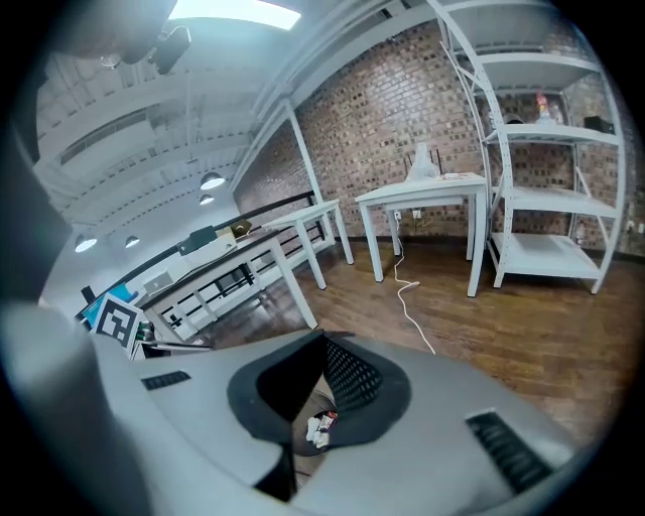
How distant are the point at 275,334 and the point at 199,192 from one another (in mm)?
5786

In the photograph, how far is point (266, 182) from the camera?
3453mm

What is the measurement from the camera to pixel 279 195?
129.47 inches

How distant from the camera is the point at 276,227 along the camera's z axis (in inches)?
59.87

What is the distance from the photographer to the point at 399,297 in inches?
41.28

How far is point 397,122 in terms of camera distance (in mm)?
1166

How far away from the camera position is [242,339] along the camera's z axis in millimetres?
1148

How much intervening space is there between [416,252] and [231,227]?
1814mm

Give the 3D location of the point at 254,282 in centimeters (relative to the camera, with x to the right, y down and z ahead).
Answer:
(-91.8, 34.8, 188.2)

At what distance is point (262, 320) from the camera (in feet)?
4.30

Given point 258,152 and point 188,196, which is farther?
point 188,196

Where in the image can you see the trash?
(319, 428)

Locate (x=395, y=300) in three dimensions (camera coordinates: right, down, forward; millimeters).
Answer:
(521, 328, 1037)

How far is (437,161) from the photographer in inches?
44.28

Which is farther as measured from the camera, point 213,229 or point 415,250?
point 415,250

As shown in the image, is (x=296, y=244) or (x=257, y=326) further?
(x=296, y=244)

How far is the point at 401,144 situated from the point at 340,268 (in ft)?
4.97

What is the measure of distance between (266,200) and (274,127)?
6.172 feet
